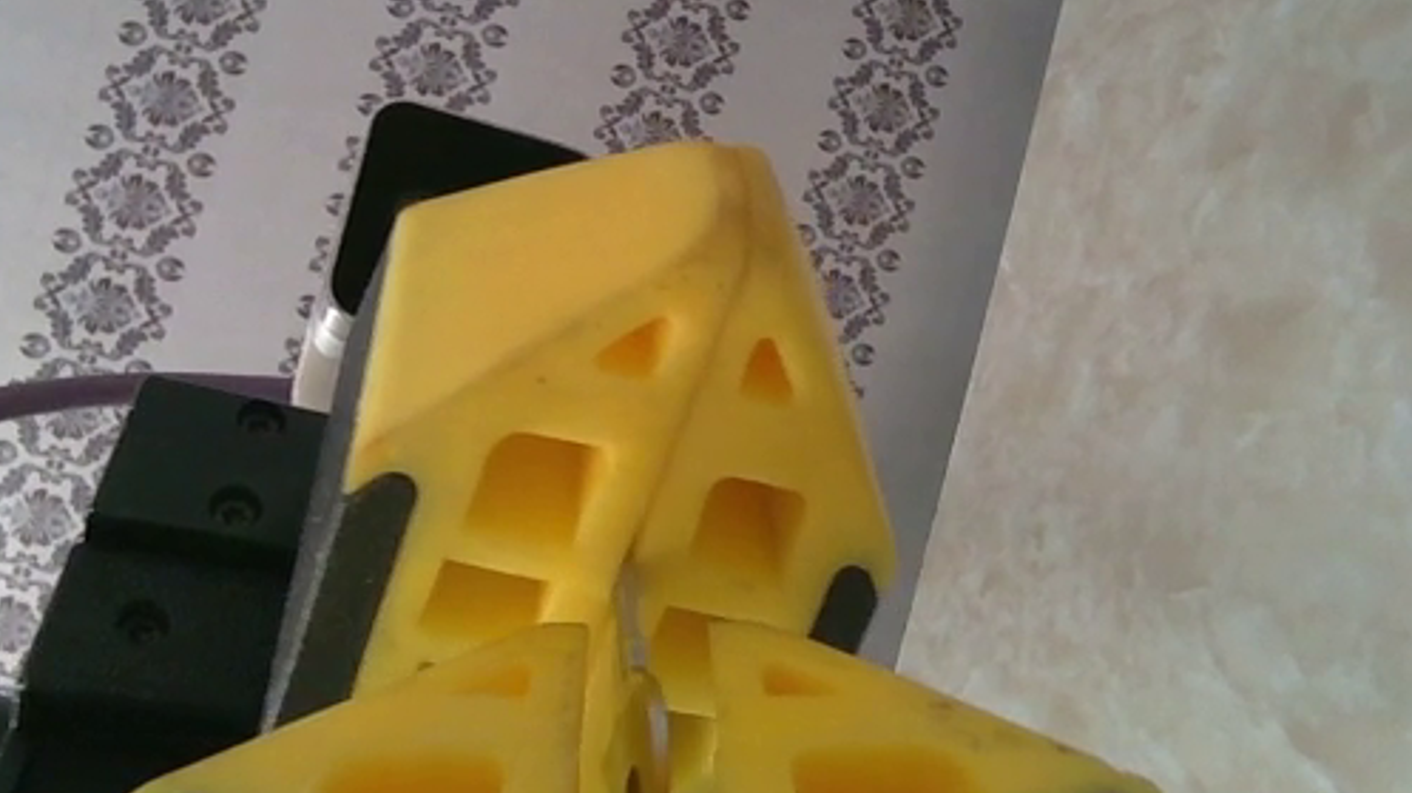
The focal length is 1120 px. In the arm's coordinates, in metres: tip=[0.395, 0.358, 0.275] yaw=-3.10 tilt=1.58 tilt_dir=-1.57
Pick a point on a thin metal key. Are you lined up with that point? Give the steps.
Thin metal key: pixel (634, 621)
Going straight down, the gripper lands at: (653, 678)
Offset right in the picture ~ 0.002 m
Offset up in the picture ~ 0.004 m
Picture right, in the arm's axes = (cos(yaw), sin(yaw)) = (cos(-3.10), sin(-3.10)) = (-0.999, -0.042)
Picture up, in the arm's axes = (-sin(yaw), cos(yaw)) = (0.042, -0.999)
Move = offset right * picture right + offset up * picture up = 0.002 * (-0.999, -0.042) + 0.004 * (0.042, -0.999) = (-0.002, -0.004) m
Goal = tip + move = (0.395, 0.358) + (-0.002, -0.004) = (0.393, 0.354) m
Length of the move = sqrt((-0.002)**2 + (-0.004)**2) = 0.004 m
Lined up (within 0.02 m)? 0.004 < 0.02, so yes
